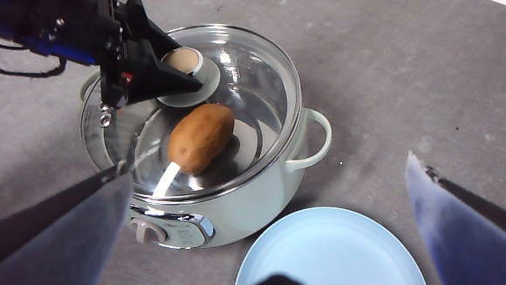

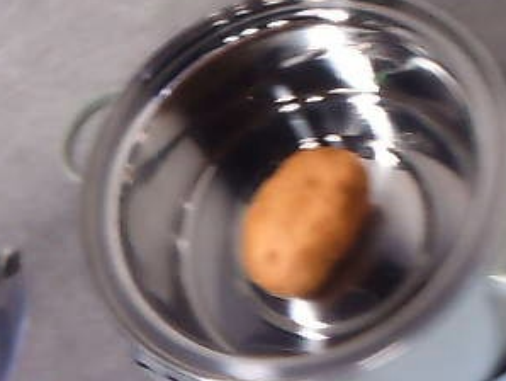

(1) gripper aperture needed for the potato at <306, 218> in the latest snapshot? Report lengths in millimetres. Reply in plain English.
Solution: Somewhere near 65 mm.
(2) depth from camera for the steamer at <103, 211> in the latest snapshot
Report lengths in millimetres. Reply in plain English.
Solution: 420 mm.
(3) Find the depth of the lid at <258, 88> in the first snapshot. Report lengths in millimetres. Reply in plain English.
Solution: About 511 mm from the camera.
